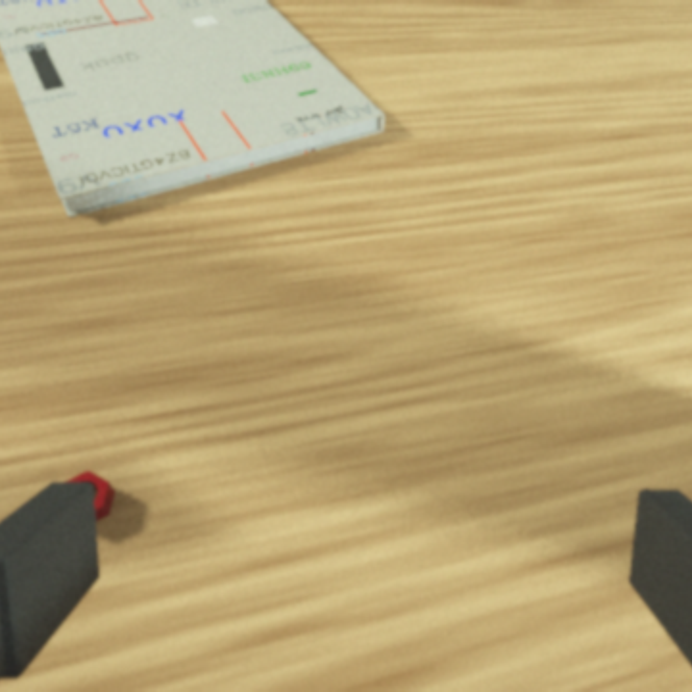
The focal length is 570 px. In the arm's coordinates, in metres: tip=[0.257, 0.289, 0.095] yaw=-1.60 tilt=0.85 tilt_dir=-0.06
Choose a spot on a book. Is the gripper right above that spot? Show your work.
Book: at (170, 93)
Where the gripper would land if lowered straight down: (358, 604)
Gap right in the picture: about -0.100 m
Gap up in the picture: about 0.234 m
Picture right, in the arm's axes = (cos(yaw), sin(yaw)) = (cos(-1.60), sin(-1.60)) = (-0.029, -1.000)
Picture up, in the arm's axes = (-sin(yaw), cos(yaw)) = (1.000, -0.029)
Move = gap right * picture right + gap up * picture up = -0.100 * (-0.029, -1.000) + 0.234 * (1.000, -0.029) = (0.237, 0.093) m
Target = tip + move = (0.257, 0.289) + (0.237, 0.093) = (0.494, 0.382) m
Distance to move = sqrt(0.237^2 + 0.093^2) = 0.255 m
Lined up (within 0.02 m)? 0.255 >= 0.02, so no
